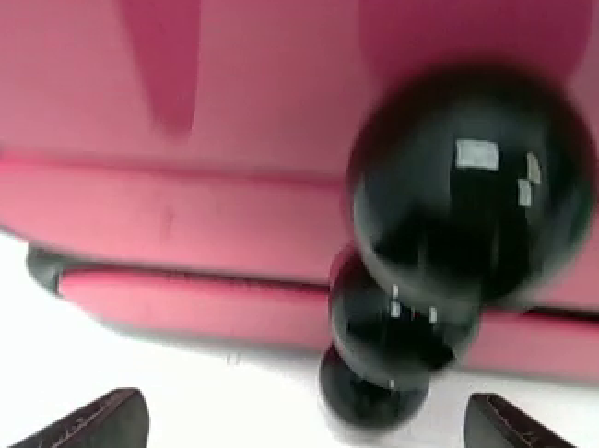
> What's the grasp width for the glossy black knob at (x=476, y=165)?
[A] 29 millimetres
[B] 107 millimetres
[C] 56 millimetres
[A] 29 millimetres
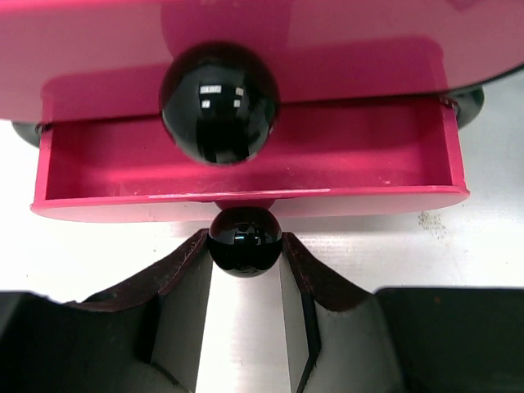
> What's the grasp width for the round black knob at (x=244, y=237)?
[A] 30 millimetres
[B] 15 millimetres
[A] 30 millimetres
